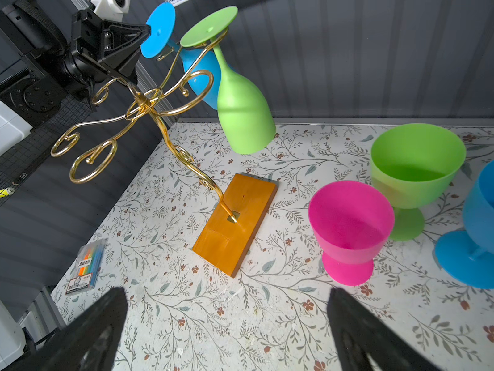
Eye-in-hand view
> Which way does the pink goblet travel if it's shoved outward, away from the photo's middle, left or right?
right
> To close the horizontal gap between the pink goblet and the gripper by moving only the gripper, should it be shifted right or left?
right
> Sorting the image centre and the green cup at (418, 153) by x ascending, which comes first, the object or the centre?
the centre
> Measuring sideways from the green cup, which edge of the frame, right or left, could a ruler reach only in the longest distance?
left
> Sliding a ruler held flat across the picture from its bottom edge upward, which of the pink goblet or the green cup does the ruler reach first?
the pink goblet
